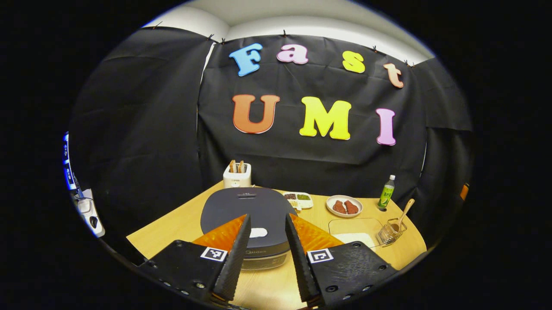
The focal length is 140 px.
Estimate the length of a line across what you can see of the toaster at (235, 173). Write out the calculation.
Physical size ≈ 12.8 cm
Edge pixels: (223, 174), (250, 173)
Size in pixels = √((250 - 223)² + (174 - 173)²) = 27 px
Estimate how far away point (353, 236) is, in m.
0.34
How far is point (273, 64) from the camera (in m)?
0.78
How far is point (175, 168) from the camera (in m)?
0.74
